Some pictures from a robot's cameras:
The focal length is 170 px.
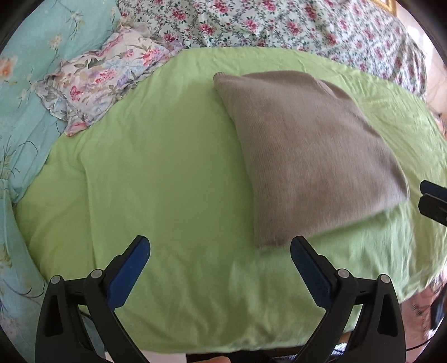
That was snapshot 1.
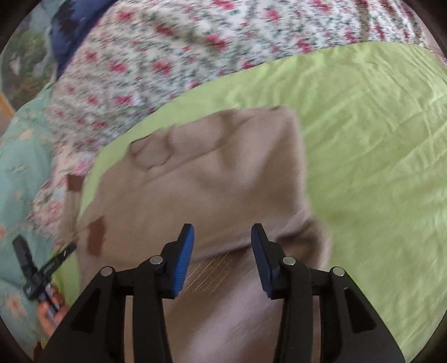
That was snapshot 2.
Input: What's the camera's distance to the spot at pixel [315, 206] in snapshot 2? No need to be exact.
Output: Approximately 0.15 m.
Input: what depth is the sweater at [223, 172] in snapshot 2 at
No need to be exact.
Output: Roughly 0.22 m from the viewpoint.
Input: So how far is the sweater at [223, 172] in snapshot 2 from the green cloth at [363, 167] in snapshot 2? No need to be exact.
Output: roughly 0.17 m
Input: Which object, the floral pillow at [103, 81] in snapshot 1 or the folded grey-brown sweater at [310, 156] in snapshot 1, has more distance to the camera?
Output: My answer is the floral pillow.
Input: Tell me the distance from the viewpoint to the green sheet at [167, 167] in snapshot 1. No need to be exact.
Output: It's 0.23 m away.
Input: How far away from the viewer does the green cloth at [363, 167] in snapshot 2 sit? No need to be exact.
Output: Its depth is about 0.13 m.
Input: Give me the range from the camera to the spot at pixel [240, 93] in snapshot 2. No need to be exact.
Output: About 0.30 m from the camera.
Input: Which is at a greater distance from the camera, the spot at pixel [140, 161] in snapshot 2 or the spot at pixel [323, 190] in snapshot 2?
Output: My answer is the spot at pixel [140, 161] in snapshot 2.
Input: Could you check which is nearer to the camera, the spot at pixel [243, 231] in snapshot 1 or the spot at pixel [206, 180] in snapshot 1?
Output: That would be the spot at pixel [243, 231] in snapshot 1.
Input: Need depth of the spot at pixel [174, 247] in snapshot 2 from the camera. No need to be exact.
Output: Around 0.09 m.
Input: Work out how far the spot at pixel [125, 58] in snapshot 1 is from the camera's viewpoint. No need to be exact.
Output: Its depth is about 0.33 m.
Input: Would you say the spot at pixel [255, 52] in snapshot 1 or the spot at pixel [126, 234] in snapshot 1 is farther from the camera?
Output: The farther one is the spot at pixel [255, 52] in snapshot 1.
